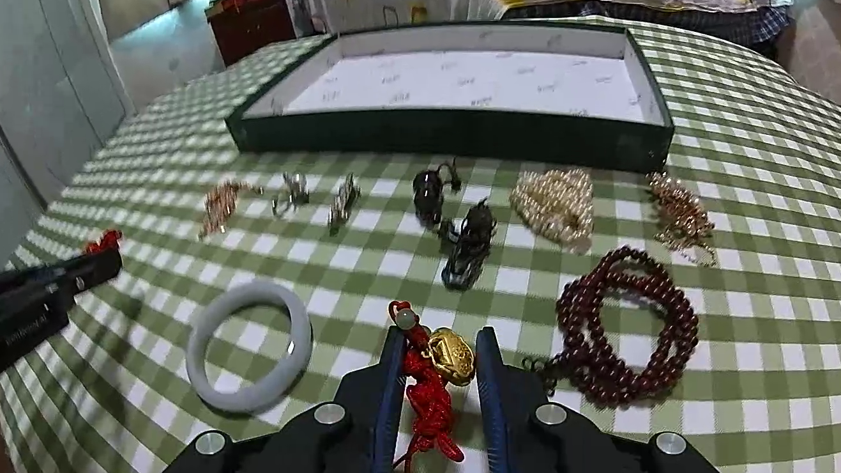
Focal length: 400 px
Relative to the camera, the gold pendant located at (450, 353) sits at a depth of 5 inches.
